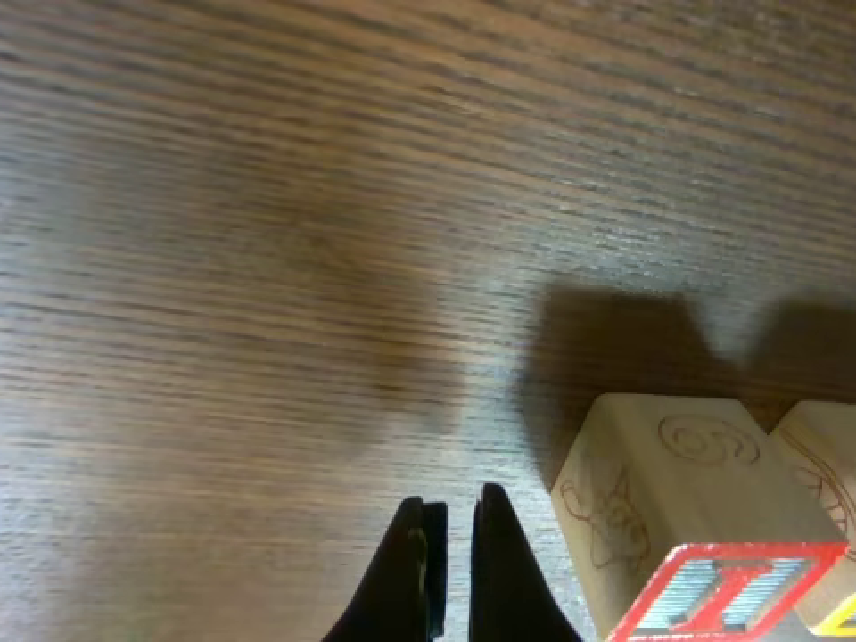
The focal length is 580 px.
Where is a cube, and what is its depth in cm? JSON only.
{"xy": [699, 537], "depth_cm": 7.9}
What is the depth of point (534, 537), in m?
0.126
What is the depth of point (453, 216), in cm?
7.9
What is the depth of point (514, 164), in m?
0.076
